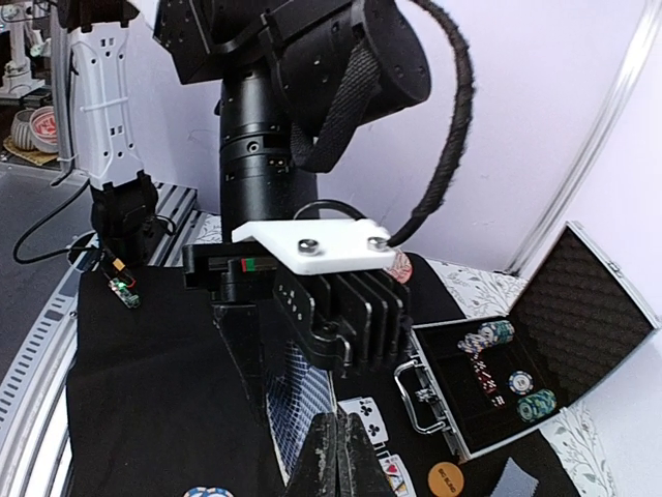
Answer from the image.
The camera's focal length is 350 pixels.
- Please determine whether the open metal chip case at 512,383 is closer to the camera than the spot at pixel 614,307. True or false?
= False.
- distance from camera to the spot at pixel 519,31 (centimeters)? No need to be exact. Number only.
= 45
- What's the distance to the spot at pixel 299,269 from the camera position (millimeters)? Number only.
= 105
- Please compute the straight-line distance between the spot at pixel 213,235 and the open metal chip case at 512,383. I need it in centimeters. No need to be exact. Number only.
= 54
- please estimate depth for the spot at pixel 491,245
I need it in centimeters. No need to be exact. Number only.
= 74
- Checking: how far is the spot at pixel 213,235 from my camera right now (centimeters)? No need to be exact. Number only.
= 57
